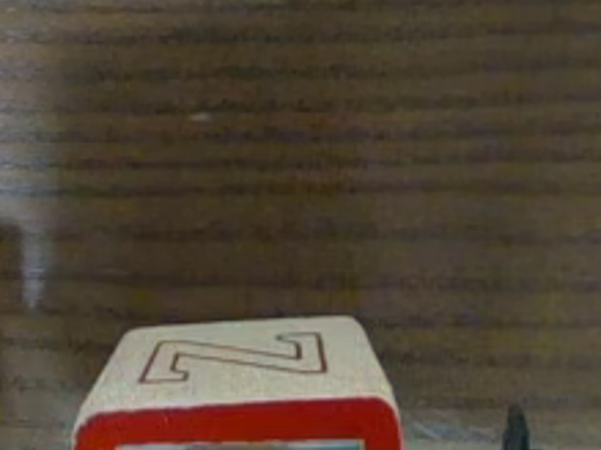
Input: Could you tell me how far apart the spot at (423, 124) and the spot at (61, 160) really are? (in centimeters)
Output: Approximately 4.4 centimeters
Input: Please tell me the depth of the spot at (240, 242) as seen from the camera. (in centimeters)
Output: Approximately 10.9 centimeters
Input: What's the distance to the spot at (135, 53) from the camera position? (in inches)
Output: Approximately 4.2 inches
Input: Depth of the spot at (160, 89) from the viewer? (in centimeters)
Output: Approximately 10.6 centimeters
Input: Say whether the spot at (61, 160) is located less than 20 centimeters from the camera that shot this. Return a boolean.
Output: True
